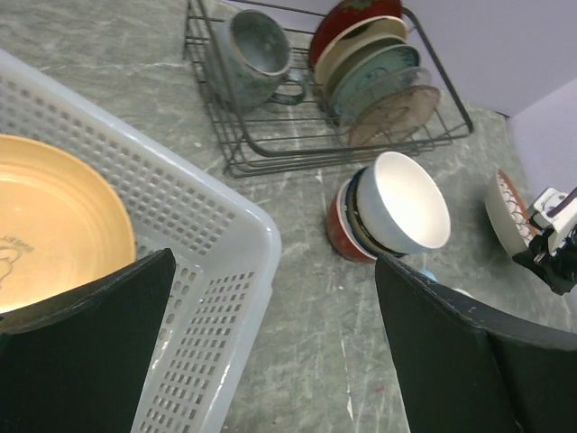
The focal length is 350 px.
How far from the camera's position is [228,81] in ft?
1.153

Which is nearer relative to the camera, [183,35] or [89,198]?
[89,198]

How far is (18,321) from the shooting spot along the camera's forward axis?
75 mm

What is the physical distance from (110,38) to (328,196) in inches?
13.63

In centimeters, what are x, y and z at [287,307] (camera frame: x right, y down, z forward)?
(0.0, 10.3, 41.3)

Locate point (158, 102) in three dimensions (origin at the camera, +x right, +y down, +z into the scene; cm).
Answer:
(-15.8, -14.3, 43.1)

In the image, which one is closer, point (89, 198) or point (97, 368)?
point (97, 368)

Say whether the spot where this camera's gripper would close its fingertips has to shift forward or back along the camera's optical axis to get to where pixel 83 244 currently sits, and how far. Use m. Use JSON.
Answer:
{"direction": "forward", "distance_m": 0.139}

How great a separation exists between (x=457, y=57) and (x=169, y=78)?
22.77 inches

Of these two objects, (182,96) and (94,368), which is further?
(182,96)

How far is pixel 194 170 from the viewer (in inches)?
11.87

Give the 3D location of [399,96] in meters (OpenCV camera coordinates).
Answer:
(0.151, -0.165, 0.473)

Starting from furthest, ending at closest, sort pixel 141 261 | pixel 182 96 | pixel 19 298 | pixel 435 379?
pixel 182 96 > pixel 19 298 > pixel 141 261 > pixel 435 379

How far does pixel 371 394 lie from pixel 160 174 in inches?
13.74

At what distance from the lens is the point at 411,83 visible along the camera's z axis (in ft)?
1.628

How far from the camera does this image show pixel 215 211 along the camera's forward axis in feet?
1.051

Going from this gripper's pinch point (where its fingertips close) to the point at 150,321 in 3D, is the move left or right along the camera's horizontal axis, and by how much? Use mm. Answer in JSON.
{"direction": "left", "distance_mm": 44}

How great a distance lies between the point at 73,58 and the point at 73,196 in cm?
20.7

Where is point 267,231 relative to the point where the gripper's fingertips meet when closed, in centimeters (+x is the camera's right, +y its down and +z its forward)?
(-1.2, -0.7, 16.4)

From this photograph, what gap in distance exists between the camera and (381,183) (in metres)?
0.418

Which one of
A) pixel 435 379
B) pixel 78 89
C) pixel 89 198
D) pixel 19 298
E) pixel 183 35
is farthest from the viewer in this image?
pixel 183 35

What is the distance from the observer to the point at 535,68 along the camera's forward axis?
0.754 m

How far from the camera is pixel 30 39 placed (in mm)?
385

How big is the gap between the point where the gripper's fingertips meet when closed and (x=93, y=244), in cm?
20.9

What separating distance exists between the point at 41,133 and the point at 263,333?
11.27 inches

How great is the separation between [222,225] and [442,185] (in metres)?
0.478

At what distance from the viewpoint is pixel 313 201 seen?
49.0 centimetres
